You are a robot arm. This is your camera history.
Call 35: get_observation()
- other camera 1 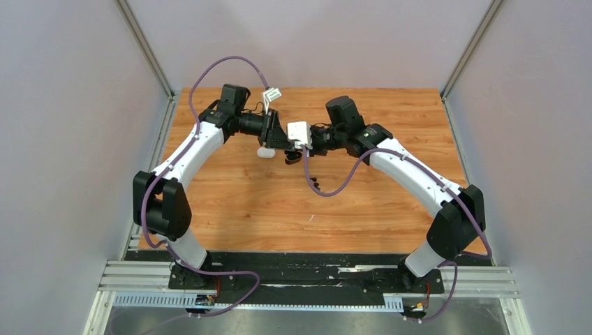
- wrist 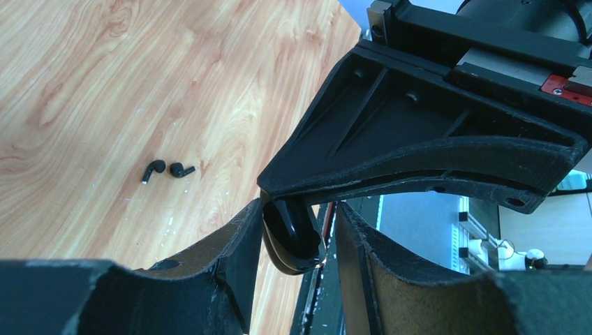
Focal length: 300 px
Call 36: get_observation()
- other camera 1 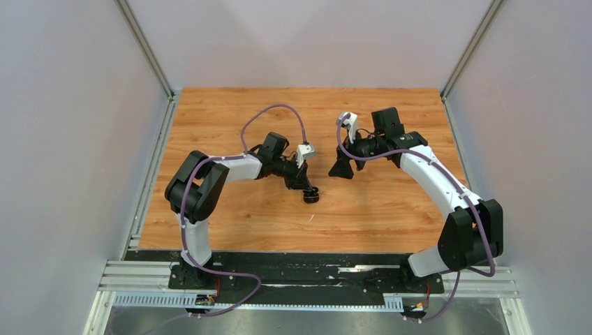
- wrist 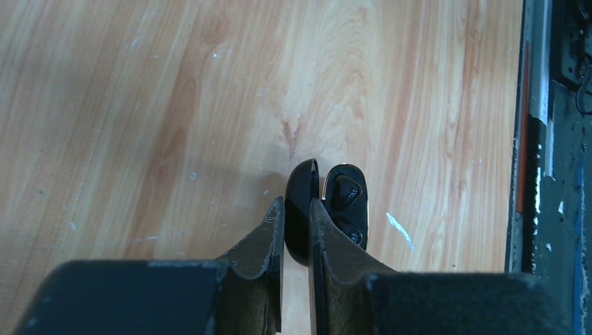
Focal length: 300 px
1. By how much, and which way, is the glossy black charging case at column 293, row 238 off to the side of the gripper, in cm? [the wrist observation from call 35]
Should be 0.2 cm to the left.
